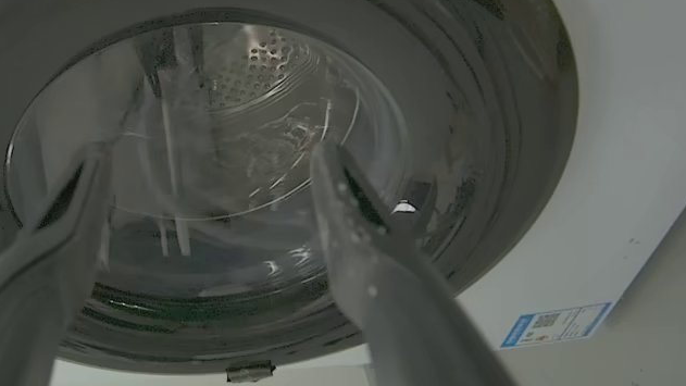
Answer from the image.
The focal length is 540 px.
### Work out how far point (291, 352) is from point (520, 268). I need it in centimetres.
24.9

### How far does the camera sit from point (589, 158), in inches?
20.7

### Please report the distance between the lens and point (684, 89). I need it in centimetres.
50.1

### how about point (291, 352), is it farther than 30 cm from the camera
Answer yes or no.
yes

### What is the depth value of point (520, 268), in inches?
24.4

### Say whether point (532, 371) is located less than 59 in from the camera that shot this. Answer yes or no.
yes

